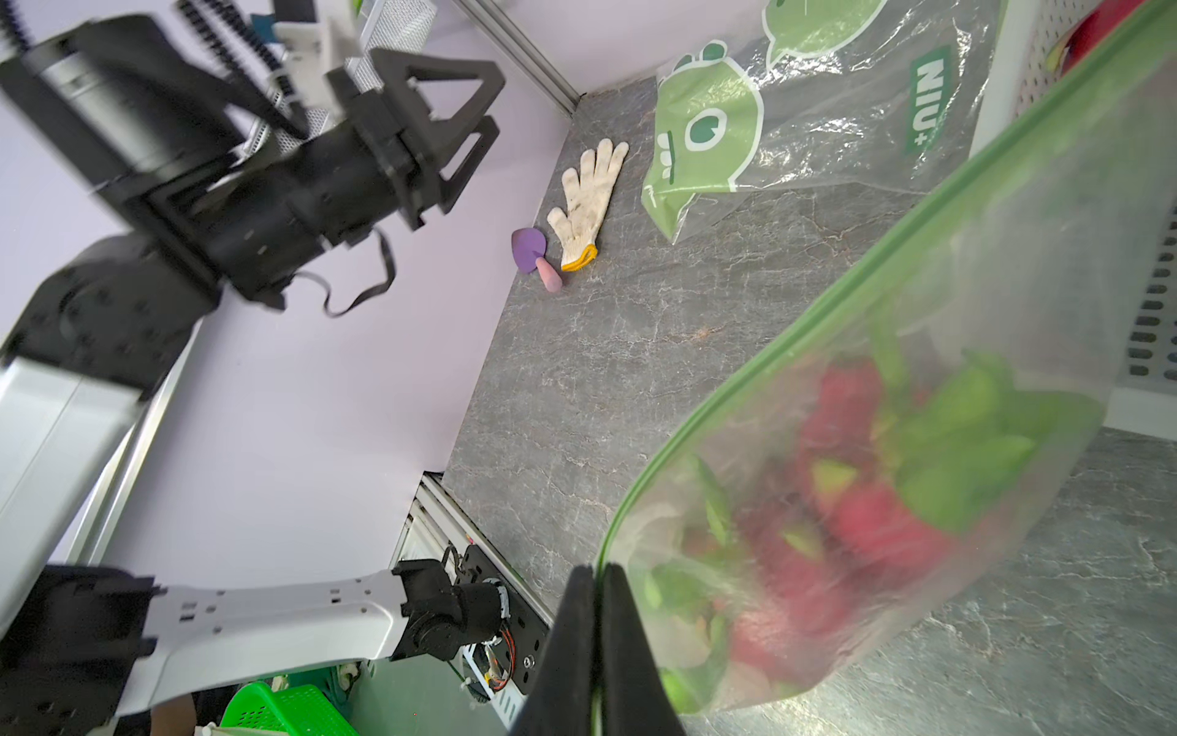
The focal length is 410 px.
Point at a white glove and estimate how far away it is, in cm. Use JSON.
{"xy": [590, 190], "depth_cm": 65.0}
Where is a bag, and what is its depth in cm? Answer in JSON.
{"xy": [848, 98], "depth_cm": 32.4}
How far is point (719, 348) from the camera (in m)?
0.429
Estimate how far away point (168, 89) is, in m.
0.188
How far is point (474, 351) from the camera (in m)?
0.766
